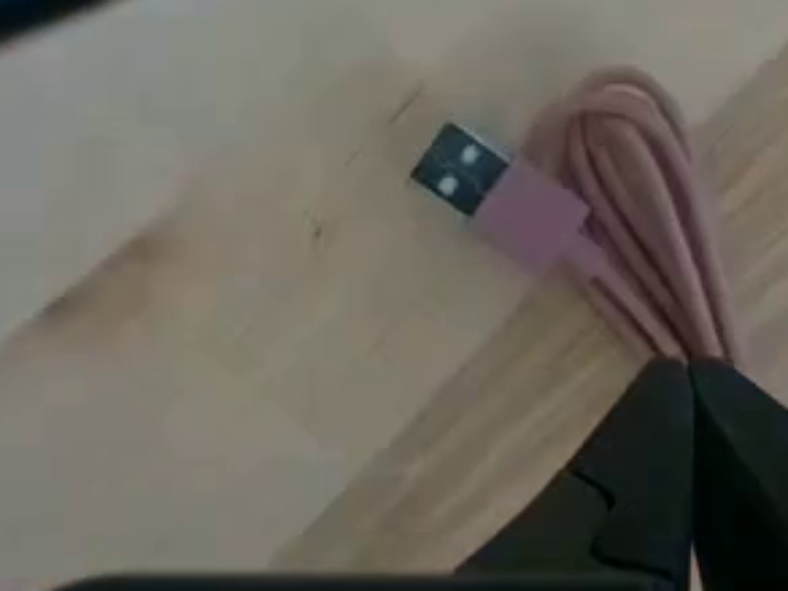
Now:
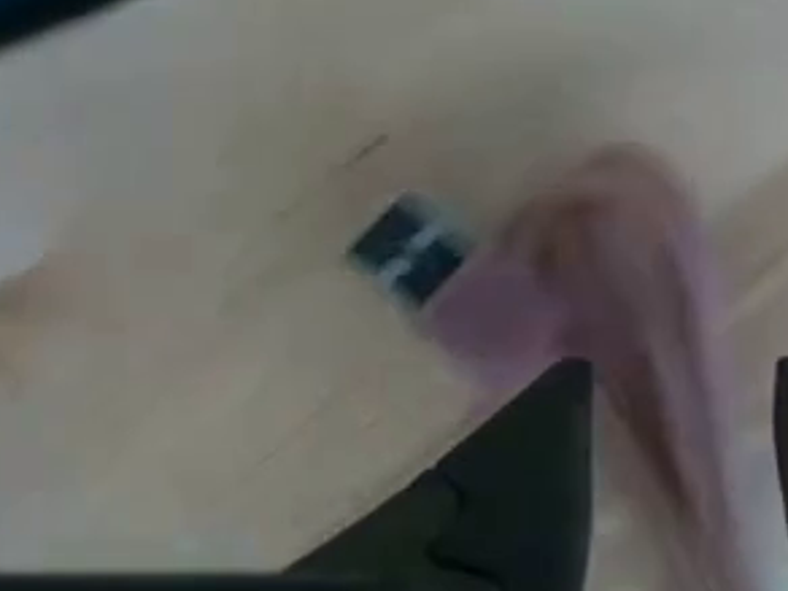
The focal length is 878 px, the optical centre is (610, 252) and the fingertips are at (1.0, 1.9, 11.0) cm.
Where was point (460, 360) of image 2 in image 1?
[510, 258]
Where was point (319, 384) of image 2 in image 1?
[402, 291]
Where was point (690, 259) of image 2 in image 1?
[682, 158]
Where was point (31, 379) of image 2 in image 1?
[168, 314]
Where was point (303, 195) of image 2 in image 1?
[367, 135]
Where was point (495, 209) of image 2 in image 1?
[519, 129]
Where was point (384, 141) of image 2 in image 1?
[423, 88]
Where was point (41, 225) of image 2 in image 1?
[162, 184]
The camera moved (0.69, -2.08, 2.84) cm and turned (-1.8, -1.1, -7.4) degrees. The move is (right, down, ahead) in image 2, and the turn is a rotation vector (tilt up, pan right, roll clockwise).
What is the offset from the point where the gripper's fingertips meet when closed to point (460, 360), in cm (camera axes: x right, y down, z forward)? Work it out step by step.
Match in image 1: (510, 258)
Lens distortion: small
With the camera's turn undone = (510, 258) rotated by (1.8, 1.1, 7.4) degrees = (529, 219)
Disparity in y = 219 − 360 = -141 px
Pixels from centre = 219 − 252 = -33 px
Depth = (focal length × move down − pixels from centre × move ahead) / disparity = (878 × (-2.08) − (-33) × 2.84) / (-141) = (-1826.24 − (-93.72)) / (-141) = -1732.52 / (-141) = 12.3 cm
Right of the camera = (x − centre x) × depth / focal length = (460 − 610) × 12.3 / 878 = -2.1 cm
Down from the camera = (y − centre y) × depth / focal length = (360 − 252) × 12.3 / 878 = 1.5 cm
Offset = (right, down, depth) − fingertips = (-2.1, 1.5, 12.3) − (1.0, 1.9, 11.0) = (-3.1, -0.4, 1.3) cm
Between the fingers? maybe
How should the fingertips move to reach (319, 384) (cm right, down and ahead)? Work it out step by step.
Match in image 1: (402, 291)
Lens distortion: small
With the camera's turn undone = (402, 291) rotated by (1.8, 1.1, 7.4) degrees = (418, 237)
Disparity in y = 237 − 384 = -147 px
Pixels from centre = 237 − 252 = -15 px
Depth = (focal length × move down − pixels from centre × move ahead) / disparity = (878 × (-2.08) − (-15) × 2.84) / (-147) = (-1826.24 − (-42.6)) / (-147) = -1783.64 / (-147) = 12.1 cm
Right of the camera = (x − centre x) × depth / focal length = (319 − 610) × 12.1 / 878 = -4.0 cm
Down from the camera = (y − centre y) × depth / focal length = (384 − 252) × 12.1 / 878 = 1.8 cm
Offset = (right, down, depth) − fingertips = (-4.0, 1.8, 12.1) − (1.0, 1.9, 11.0) = (-5.0, -0.1, 1.1) cm
Between the fingers? no
